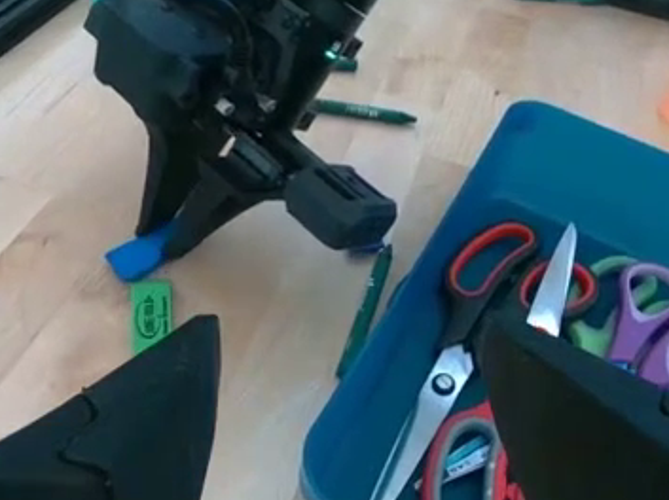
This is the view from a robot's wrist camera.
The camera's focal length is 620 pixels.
**Is the scissors at (554, 279) positioned to the left or right of the gripper in this frame?
[a] left
[b] right**
b

**what's the forward distance to the scissors at (554, 279) from the fingertips along the gripper's pointing direction
[a] 18.9 cm
[b] 10.4 cm
[c] 34.5 cm**
a

